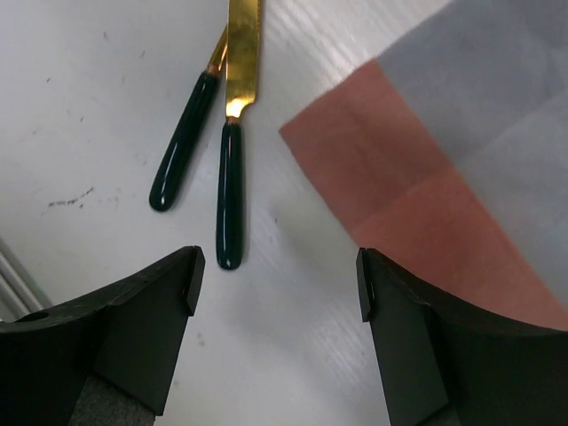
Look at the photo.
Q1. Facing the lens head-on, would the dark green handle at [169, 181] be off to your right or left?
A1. right

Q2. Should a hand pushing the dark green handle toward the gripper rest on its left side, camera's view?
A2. yes

